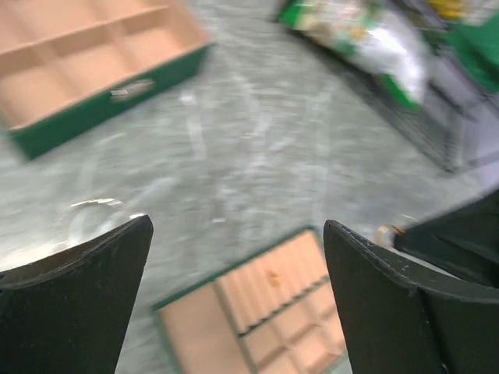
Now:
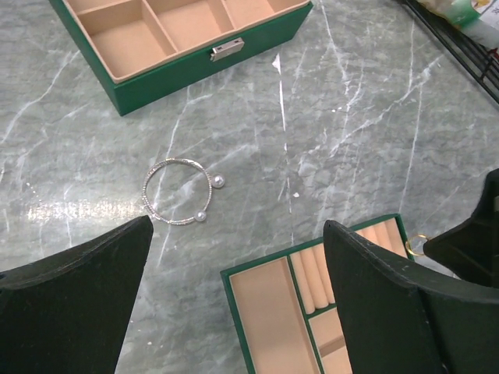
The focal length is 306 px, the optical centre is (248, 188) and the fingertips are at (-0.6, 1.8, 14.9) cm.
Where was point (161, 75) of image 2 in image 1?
[67, 117]
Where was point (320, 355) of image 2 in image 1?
[259, 371]
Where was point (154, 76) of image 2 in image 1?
[60, 120]
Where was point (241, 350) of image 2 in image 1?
out of view
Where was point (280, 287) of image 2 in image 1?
[212, 311]
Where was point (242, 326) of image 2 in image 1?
[177, 358]
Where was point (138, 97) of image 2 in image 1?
[44, 141]
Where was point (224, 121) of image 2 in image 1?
[139, 158]
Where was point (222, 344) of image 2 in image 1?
out of view
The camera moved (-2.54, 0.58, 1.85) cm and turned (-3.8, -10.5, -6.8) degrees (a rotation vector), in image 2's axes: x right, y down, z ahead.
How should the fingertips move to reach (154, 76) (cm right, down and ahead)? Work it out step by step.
In image 1: (60, 120)
Lens distortion: small, but the parallax is too slight for a reliable depth
Depth by eye ≈ 27.4 cm
Right of the camera = (x - centre x) · depth / focal length = (154 - 248) · 27.4 / 306 = -8.4 cm
Down from the camera = (y - centre y) · depth / focal length = (76 - 188) · 27.4 / 306 = -10.0 cm
Offset = (right, down, depth) - fingertips = (-8.4, -10.0, 27.4) - (-0.6, 1.8, 14.9) = (-7.8, -11.8, 12.5) cm
Between the fingers? no
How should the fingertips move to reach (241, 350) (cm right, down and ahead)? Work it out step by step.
In image 1: out of view, so can't triangulate
Depth by eye ≈ 29.9 cm
Right of the camera = (x - centre x) · depth / focal length = (241 - 248) · 29.9 / 306 = -0.7 cm
Down from the camera = (y - centre y) · depth / focal length = (350 - 188) · 29.9 / 306 = 15.8 cm
Offset = (right, down, depth) - fingertips = (-0.7, 15.8, 29.9) - (-0.6, 1.8, 14.9) = (-0.1, 14.0, 15.0) cm
Between the fingers? no
